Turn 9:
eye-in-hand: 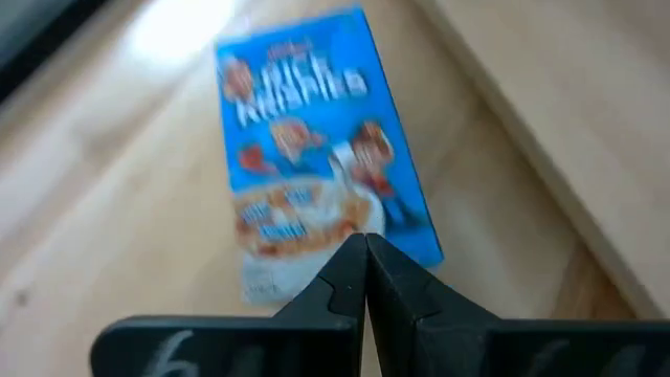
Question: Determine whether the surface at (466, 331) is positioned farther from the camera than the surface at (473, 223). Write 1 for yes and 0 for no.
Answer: 0

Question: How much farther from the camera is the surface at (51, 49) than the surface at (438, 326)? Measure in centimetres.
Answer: 17.1 cm

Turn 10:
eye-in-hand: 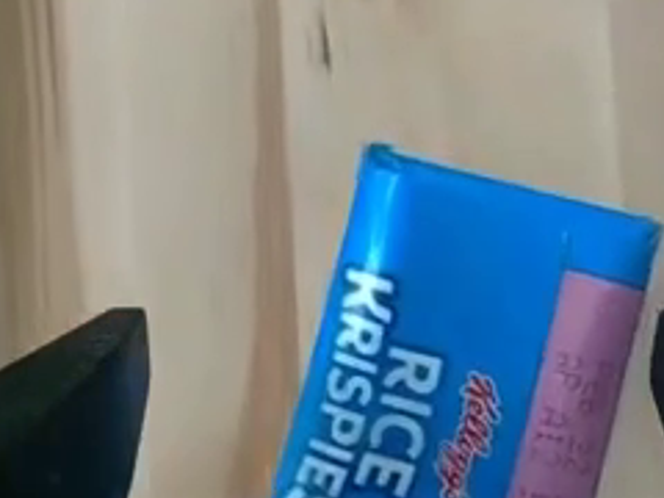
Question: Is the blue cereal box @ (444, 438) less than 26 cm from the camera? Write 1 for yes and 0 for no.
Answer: 1

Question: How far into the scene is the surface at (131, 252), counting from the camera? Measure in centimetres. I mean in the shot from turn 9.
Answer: 17.5 cm

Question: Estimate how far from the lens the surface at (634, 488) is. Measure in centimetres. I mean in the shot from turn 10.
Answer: 22.8 cm

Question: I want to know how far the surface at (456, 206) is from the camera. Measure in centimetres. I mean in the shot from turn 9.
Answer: 16.0 cm

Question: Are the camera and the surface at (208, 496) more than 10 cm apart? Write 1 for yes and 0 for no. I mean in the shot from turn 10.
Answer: 1

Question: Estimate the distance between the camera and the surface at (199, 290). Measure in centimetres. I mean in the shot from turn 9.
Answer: 16.4 cm

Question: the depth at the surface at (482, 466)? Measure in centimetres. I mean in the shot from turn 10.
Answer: 11.2 cm

